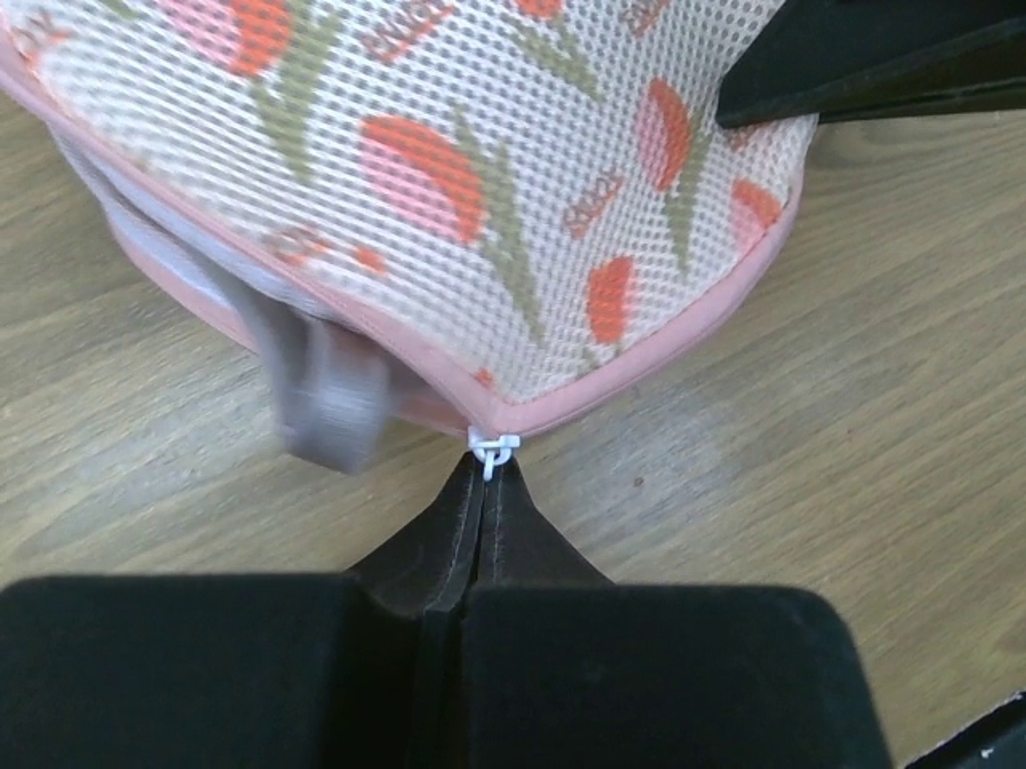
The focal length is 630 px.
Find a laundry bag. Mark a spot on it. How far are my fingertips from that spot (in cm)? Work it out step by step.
Where the fingertips would meet: pixel (490, 471), depth ≈ 14.9 cm
Laundry bag: pixel (465, 215), depth ≈ 13.6 cm
Ahead = object depth − fingertip depth = 13.6 − 14.9 = -1.3 cm
Right of the fingertips ≈ -0.5 cm
Down from the fingertips ≈ -5.7 cm
Straight-line distance = √(ahead² + right² + down²) = √((-1.3)² + (-0.5)² + (-5.7)²) = 5.9 cm
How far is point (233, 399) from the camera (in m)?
0.171
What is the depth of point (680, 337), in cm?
15.2
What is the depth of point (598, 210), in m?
0.146
